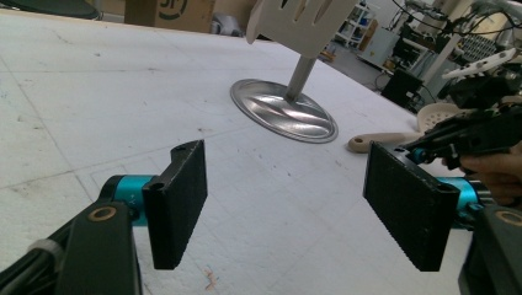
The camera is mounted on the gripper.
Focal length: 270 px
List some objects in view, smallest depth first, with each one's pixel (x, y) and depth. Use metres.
- cardboard box: [373, 25], 3.680 m
- white storage rack: [356, 26], 3.782 m

